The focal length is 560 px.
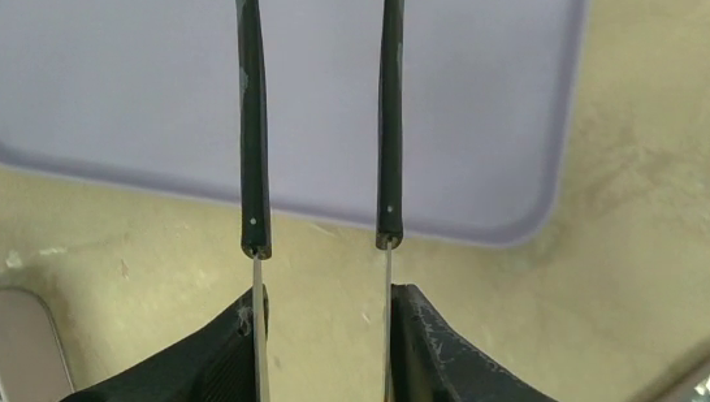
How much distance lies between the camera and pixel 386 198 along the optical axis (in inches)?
5.50

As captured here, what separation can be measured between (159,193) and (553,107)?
21.5 centimetres

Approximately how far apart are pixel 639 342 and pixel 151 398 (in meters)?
0.32

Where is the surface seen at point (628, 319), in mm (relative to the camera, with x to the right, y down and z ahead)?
(160, 69, 321)

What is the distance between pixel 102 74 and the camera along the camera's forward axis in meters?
0.28

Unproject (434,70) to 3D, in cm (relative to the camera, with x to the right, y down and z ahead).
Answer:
(4.3, -7.0, 30.1)

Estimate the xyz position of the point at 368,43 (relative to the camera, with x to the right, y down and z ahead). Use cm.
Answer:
(0.7, -8.4, 29.7)

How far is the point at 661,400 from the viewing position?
1.049 ft

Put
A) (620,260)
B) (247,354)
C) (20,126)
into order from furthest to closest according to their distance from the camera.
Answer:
1. (620,260)
2. (20,126)
3. (247,354)

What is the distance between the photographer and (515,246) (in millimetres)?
313

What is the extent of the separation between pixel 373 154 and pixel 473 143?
0.182 ft

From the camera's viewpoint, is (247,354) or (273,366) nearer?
(247,354)

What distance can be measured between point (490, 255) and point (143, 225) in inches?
7.36

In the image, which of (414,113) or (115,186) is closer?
(115,186)

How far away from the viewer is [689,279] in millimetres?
325

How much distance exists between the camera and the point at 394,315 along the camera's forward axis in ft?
0.46

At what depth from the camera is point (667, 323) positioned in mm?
324

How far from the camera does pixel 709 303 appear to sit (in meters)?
0.33

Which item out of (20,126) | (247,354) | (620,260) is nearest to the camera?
(247,354)

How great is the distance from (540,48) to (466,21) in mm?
45

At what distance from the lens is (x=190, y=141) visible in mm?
289

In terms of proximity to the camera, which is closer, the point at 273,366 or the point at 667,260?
the point at 273,366

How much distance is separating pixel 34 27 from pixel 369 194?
0.19m
